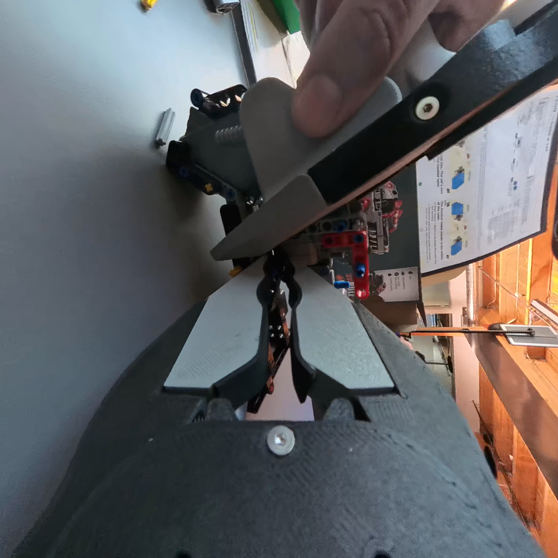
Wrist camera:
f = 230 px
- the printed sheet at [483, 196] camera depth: 46.0 cm
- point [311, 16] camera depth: 9.7 cm
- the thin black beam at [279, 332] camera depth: 14.7 cm
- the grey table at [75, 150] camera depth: 8.7 cm
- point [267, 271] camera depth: 11.9 cm
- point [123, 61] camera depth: 10.7 cm
